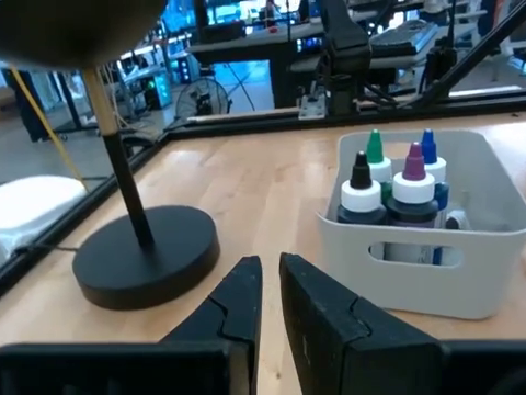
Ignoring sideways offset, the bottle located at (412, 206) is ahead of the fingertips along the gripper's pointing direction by 136 millimetres.
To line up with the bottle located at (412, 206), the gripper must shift right.
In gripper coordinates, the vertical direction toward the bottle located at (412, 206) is down.
